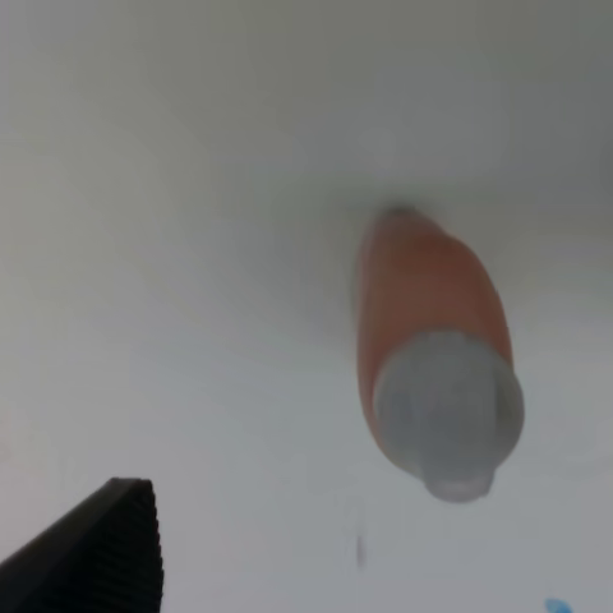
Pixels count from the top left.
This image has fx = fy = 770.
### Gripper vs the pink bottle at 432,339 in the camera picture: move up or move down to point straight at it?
up

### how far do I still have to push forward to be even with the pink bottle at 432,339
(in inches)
0.8

